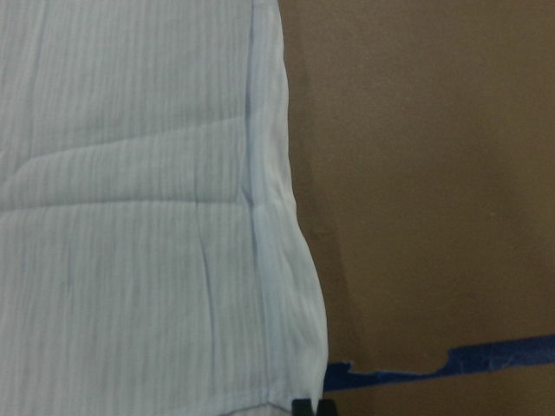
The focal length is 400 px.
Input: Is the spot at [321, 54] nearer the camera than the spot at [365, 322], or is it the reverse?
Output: the spot at [365, 322]
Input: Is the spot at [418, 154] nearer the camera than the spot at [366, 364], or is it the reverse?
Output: the spot at [366, 364]
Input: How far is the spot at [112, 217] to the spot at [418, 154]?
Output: ~141 mm
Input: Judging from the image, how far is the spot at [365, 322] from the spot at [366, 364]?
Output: ~16 mm
